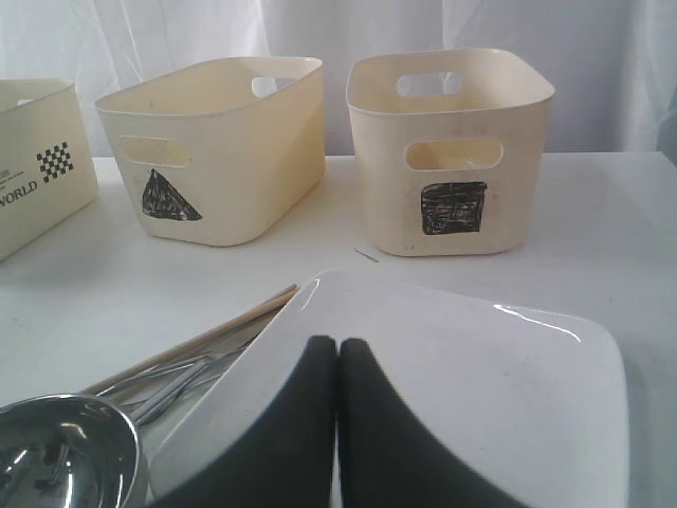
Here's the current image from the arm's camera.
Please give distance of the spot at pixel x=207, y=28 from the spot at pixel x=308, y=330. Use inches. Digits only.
18.2
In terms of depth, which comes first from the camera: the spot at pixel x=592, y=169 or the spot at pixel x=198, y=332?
spot at pixel x=198, y=332
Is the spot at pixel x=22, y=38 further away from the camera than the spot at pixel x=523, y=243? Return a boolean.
True
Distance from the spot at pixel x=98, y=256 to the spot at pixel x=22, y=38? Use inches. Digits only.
15.3
